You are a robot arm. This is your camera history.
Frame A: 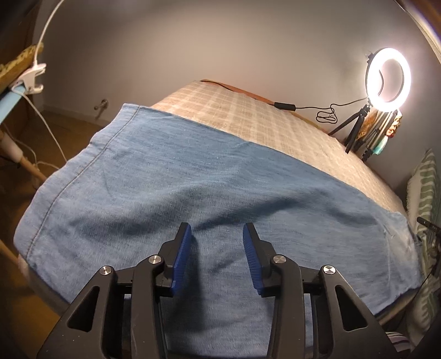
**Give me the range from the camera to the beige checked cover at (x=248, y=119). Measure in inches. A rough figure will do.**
12

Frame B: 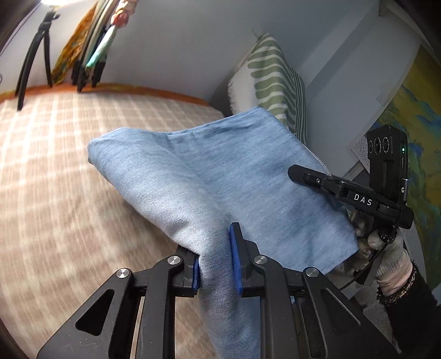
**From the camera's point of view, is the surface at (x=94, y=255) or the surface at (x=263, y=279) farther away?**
surface at (x=94, y=255)

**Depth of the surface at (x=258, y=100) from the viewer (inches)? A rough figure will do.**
21

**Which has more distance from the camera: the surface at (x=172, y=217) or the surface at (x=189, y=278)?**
surface at (x=172, y=217)

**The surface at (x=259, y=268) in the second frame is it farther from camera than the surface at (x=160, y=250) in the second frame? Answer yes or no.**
no

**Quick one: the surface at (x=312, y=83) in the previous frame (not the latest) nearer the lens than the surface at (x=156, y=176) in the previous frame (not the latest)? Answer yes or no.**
no

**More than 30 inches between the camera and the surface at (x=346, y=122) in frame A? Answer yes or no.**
no

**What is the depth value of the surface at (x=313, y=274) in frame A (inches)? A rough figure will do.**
3

